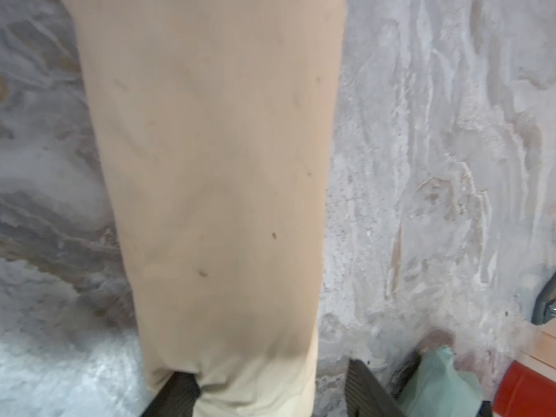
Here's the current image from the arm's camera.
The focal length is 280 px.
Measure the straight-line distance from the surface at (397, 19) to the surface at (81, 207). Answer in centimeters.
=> Roughly 15.7 cm in a straight line.
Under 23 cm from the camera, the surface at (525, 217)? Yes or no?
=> No.
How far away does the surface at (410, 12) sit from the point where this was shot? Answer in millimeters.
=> It's about 145 mm away.
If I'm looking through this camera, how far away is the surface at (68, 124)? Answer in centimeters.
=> Estimated at 7.7 cm.
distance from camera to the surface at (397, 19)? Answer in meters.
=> About 0.141 m.
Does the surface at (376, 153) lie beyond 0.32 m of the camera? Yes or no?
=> No.
